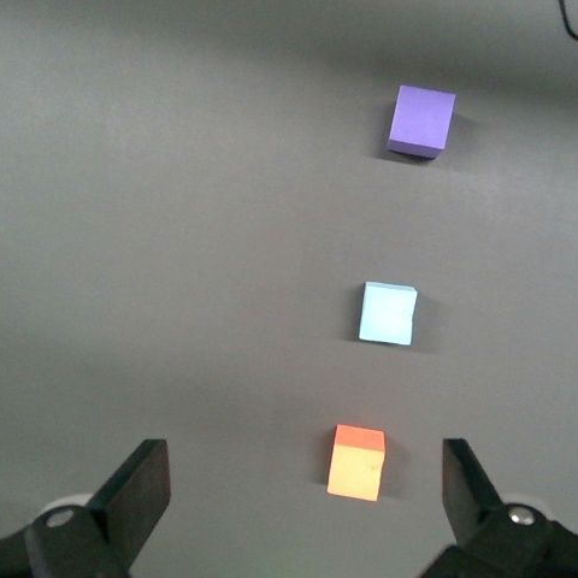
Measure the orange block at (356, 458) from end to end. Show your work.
True size ≈ 8.1 cm
Endpoints: (351, 496), (362, 428)
Apparent size = √((362 - 351)² + (496 - 428)²) = 69 px
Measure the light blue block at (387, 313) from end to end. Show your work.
True size ≈ 7.0 cm
Endpoints: (384, 342), (392, 284)
Apparent size = √((392 - 384)² + (342 - 284)²) = 59 px
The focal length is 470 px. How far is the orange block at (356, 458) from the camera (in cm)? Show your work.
Depth = focal length × true size / apparent size = 470 × 8.1 / 69 = 55.2 cm
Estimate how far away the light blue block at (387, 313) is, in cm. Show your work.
Depth = focal length × true size / apparent size = 470 × 7.0 / 59 = 55.8 cm
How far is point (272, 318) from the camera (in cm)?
60.4
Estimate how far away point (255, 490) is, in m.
0.63
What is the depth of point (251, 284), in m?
0.60
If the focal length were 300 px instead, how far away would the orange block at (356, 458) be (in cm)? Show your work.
Depth = focal length × true size / apparent size = 300 × 8.1 / 69 = 35.2 cm
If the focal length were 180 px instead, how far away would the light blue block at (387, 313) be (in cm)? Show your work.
Depth = focal length × true size / apparent size = 180 × 7.0 / 59 = 21.4 cm
